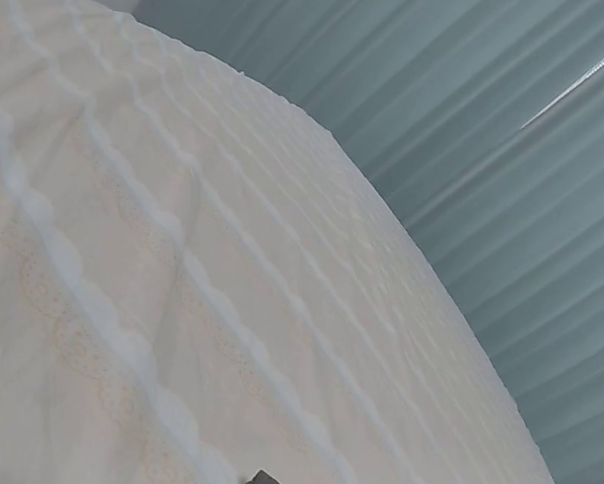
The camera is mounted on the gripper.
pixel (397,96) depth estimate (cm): 138.5
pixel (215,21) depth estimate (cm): 163.3
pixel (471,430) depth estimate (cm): 44.9
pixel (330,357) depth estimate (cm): 26.4
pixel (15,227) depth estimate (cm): 13.1
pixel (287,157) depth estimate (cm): 55.0
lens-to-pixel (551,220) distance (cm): 123.1
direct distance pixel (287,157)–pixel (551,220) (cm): 109.4
